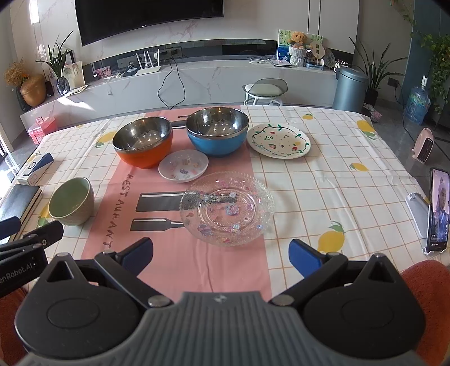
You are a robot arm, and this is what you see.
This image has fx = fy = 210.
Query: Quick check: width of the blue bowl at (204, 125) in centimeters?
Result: 10.9
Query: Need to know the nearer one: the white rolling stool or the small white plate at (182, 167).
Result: small white plate
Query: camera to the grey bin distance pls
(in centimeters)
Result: 111.2
